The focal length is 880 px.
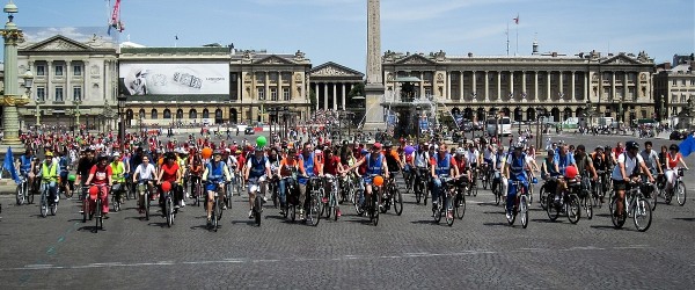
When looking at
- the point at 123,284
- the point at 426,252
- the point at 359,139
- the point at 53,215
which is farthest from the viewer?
the point at 359,139

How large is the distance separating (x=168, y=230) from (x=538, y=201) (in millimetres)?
11350

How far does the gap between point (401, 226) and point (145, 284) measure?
24.7 ft

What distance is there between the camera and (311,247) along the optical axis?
15148mm

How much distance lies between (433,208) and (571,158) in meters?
3.20

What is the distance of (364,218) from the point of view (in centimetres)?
1984

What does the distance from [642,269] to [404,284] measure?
355cm

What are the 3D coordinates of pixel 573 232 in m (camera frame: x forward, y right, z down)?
(16.83, 4.31, 1.66)

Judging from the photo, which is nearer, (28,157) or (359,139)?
(28,157)

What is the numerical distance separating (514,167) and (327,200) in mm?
4261

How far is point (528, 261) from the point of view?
13383 mm

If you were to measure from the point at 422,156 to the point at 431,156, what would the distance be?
114 inches

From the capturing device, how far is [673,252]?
1412cm

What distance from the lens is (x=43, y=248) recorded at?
1527 centimetres

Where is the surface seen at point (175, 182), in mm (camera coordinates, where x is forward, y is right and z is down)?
(19031, -3703, 810)

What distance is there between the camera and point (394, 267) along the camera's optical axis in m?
13.0

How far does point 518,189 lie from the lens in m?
17.8

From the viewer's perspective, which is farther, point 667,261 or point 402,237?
point 402,237

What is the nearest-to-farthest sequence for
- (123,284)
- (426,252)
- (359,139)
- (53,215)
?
(123,284)
(426,252)
(53,215)
(359,139)

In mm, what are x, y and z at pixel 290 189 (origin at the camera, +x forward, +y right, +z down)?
(19078, -1237, 962)

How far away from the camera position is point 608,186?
24.6m

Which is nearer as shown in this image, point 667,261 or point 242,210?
point 667,261

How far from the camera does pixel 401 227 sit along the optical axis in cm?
1798
